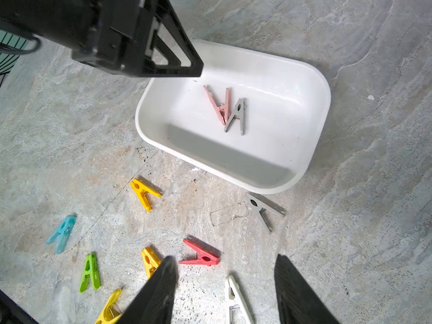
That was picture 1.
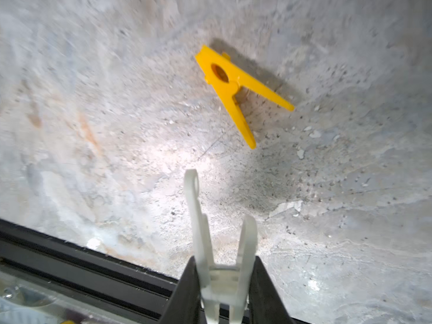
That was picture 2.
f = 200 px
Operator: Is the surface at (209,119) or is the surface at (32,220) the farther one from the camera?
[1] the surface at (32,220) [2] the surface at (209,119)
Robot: [1]
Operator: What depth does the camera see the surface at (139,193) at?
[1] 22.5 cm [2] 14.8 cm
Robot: [2]
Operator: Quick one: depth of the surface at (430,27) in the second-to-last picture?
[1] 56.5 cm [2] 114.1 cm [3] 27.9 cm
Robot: [3]
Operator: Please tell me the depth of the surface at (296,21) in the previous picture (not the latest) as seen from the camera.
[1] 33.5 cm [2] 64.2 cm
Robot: [1]
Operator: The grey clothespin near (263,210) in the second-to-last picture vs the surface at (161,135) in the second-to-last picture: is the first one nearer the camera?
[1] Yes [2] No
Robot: [1]
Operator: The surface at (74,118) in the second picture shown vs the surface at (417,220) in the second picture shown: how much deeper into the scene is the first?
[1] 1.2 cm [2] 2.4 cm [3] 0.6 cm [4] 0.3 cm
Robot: [2]
